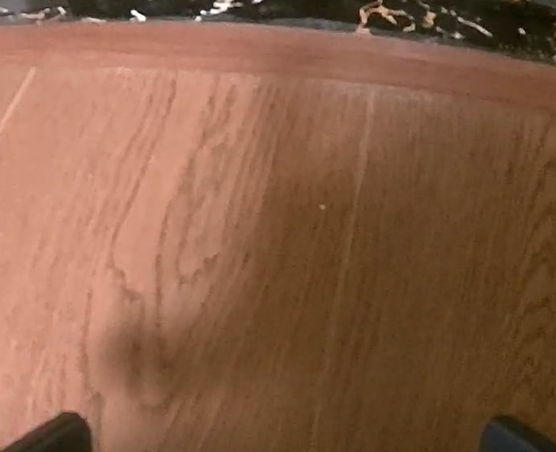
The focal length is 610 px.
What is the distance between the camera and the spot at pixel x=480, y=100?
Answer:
The distance between the lens and the spot at pixel x=480, y=100 is 11 inches.
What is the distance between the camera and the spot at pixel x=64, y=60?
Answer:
The distance between the lens and the spot at pixel x=64, y=60 is 13 inches.
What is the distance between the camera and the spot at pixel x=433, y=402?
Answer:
The distance between the lens and the spot at pixel x=433, y=402 is 8 inches.
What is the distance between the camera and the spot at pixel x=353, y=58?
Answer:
The distance between the lens and the spot at pixel x=353, y=58 is 12 inches.
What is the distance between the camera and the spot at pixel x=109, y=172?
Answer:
The distance between the lens and the spot at pixel x=109, y=172 is 11 inches.
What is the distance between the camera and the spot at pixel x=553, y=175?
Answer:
The distance between the lens and the spot at pixel x=553, y=175 is 10 inches.
